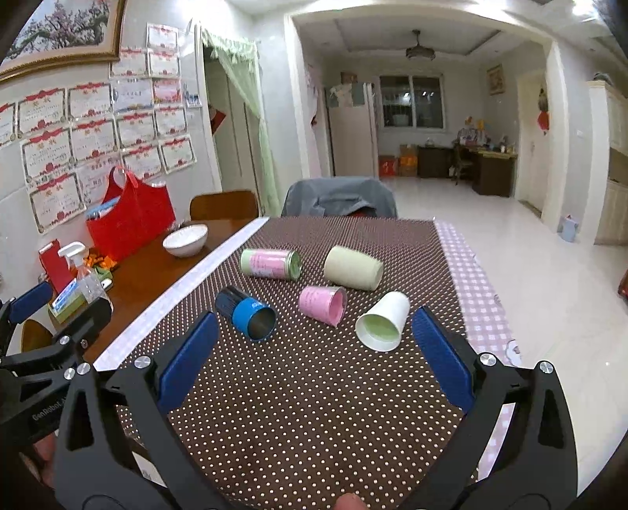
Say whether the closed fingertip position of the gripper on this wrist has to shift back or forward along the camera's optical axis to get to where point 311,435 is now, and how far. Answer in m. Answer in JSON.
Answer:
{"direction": "forward", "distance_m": 0.101}

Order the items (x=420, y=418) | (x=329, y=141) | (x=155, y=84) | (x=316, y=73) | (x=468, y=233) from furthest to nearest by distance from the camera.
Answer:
(x=329, y=141) → (x=316, y=73) → (x=468, y=233) → (x=155, y=84) → (x=420, y=418)

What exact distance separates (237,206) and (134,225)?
1.638 feet

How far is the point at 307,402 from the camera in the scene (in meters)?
0.276

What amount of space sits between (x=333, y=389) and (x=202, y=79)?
190.4cm

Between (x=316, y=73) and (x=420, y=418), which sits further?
(x=316, y=73)

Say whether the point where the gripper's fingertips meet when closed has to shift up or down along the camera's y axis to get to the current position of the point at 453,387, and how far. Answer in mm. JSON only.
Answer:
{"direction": "down", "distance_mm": 17}

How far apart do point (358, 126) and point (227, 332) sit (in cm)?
375.7

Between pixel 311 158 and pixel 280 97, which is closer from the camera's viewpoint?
pixel 280 97

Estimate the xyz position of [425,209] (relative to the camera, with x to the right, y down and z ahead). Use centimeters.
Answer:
(135.7, -39.7, 276.0)

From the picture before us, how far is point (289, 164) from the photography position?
243.9cm

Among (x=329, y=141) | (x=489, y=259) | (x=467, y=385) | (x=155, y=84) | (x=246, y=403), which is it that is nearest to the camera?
(x=467, y=385)

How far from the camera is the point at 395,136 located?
4484mm

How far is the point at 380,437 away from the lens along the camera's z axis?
0.215 meters

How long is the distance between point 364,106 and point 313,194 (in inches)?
117.89

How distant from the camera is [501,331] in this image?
313mm

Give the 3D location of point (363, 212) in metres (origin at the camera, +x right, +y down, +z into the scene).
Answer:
(0.210, -0.130, 1.041)

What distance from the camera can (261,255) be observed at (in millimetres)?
533

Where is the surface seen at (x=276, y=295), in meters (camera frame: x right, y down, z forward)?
(-0.082, 0.113, 0.503)

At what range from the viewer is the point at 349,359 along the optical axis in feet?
1.110

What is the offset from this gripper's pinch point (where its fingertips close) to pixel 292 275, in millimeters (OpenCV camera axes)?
(-50, 37, 390)

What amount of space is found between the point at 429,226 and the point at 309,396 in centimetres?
63.5

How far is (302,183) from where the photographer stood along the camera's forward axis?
3.669 feet

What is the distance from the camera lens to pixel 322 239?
2.360 ft

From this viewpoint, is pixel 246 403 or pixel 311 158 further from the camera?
pixel 311 158

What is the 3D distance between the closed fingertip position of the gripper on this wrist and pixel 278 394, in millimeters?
245

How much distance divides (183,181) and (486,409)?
1604 millimetres
